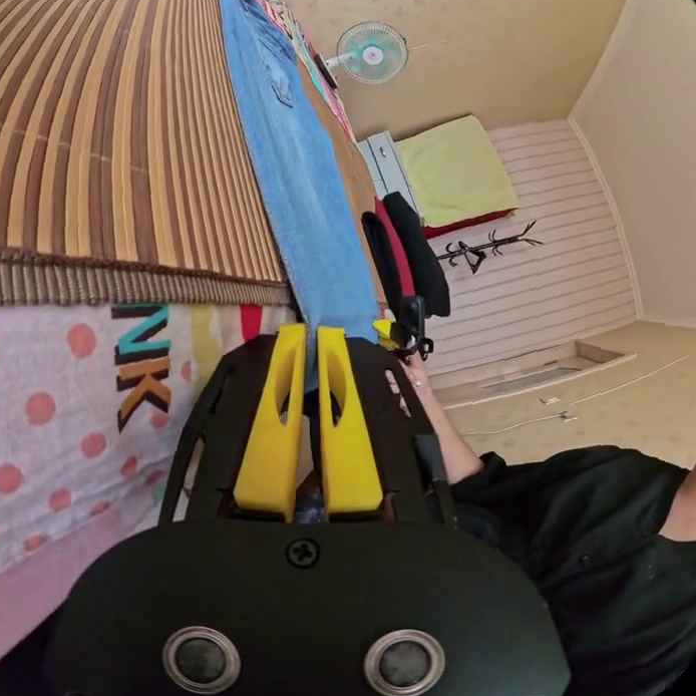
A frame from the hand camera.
Given the point at [224, 423] and the point at [499, 156], return the one farther from the camera.
=> The point at [499, 156], it's more distant.
closer to camera: the point at [92, 497] or the point at [544, 325]?
=> Going with the point at [92, 497].
What's the depth of the point at [359, 449] in this frame?
=> About 7.6 centimeters from the camera.
Quick one: depth of the point at [152, 368]?
=> Depth: 9.1 centimeters.
Give the depth of the point at [358, 126] relative to the camera.
=> Around 198.9 centimeters.
What's the distance between the point at [224, 423] and the point at [152, 368]?
=> About 4.3 centimeters.
What's the spatial distance between the point at [499, 156] and the point at [359, 449]?
=> ~340.6 centimeters
